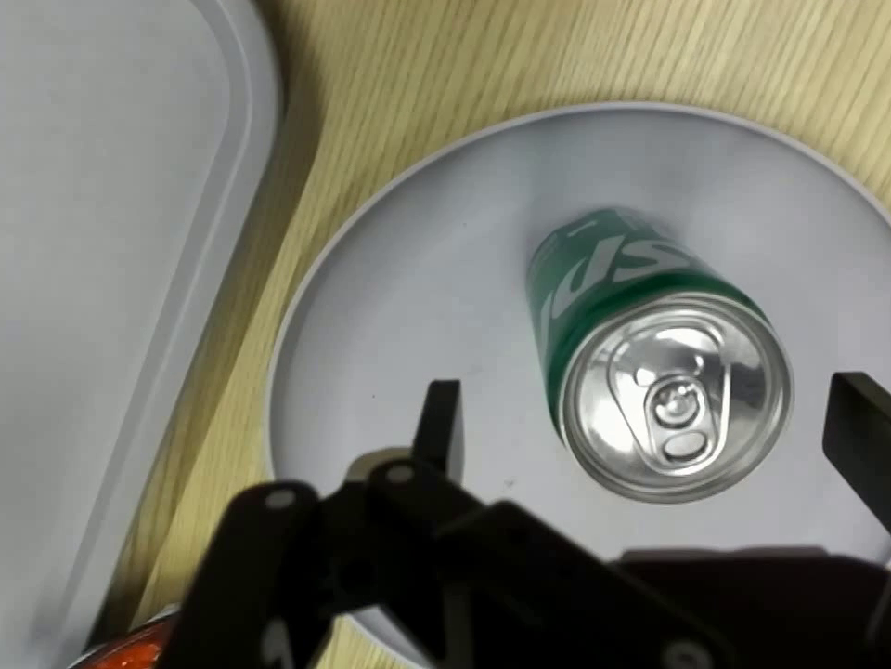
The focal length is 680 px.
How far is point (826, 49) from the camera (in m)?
0.228
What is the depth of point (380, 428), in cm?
27.1
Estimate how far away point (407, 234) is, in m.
0.239
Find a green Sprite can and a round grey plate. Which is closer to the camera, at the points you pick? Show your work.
Green Sprite can: pixel (662, 354), depth ~ 15.2 cm
Round grey plate: pixel (406, 317), depth ~ 25.4 cm
Compare the depths: 15.2 < 25.4
Closer to the camera: green Sprite can
